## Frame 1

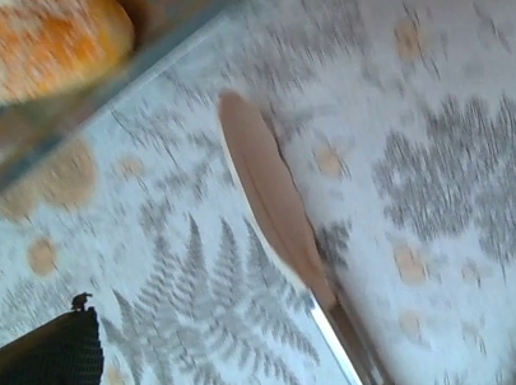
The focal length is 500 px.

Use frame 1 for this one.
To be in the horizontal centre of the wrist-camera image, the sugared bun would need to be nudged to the right.
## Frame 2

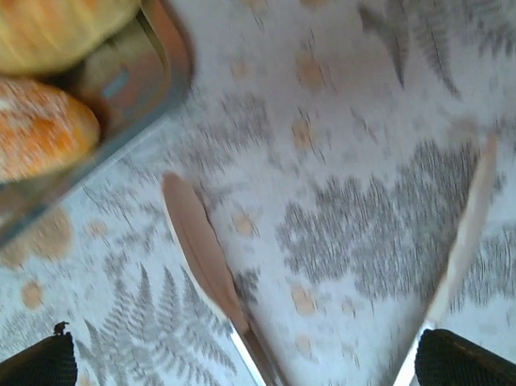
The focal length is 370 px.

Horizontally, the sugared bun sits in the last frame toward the left.
